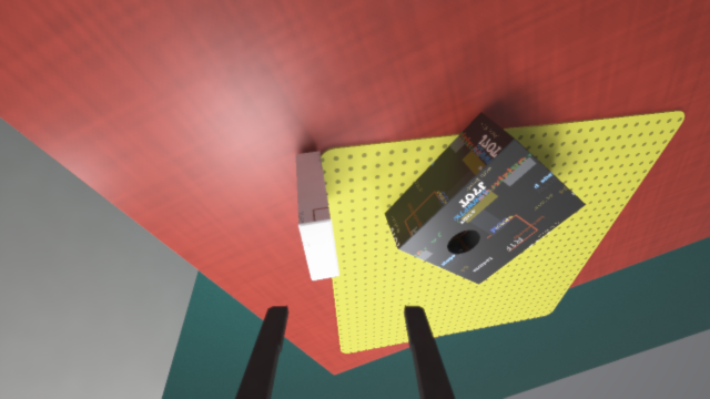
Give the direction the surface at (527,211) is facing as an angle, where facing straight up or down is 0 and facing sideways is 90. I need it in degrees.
0
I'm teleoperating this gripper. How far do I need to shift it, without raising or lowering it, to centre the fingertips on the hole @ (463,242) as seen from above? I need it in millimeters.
100
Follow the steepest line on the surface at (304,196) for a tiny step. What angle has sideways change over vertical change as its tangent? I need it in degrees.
0
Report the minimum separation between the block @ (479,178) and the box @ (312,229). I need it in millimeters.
45
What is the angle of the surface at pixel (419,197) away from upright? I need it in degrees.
0
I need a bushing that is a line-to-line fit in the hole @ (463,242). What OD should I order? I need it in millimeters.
23
